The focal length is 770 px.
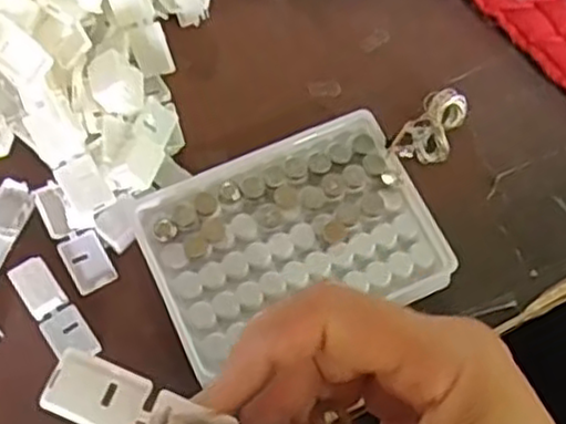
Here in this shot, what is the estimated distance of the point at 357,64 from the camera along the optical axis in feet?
1.424

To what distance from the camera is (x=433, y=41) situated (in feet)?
1.438

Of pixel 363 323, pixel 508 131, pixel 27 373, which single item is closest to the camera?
pixel 363 323

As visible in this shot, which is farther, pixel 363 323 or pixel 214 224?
pixel 214 224

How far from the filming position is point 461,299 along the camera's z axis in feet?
1.238

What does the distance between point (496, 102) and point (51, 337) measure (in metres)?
0.261

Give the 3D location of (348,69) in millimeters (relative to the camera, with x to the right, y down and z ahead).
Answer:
(36, -79, 433)

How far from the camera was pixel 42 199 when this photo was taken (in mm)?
377

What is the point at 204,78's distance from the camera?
43.0 cm

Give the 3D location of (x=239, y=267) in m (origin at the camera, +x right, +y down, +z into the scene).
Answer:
(-0.020, 0.026, 0.356)

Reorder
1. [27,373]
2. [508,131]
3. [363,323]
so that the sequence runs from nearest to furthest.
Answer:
[363,323]
[27,373]
[508,131]

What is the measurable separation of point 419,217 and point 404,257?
23 millimetres

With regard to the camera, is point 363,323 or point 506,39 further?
point 506,39

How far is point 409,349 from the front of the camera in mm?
209

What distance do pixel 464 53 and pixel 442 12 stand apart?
0.101ft

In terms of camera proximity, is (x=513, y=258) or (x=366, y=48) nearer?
(x=513, y=258)

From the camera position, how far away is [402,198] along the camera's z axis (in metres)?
0.374

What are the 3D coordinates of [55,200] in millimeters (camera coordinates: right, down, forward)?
(-110, -5, 377)

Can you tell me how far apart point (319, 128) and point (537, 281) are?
13.3 cm

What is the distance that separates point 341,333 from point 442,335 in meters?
0.029

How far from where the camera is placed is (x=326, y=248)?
0.360m

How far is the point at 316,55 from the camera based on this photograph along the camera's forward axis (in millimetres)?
437
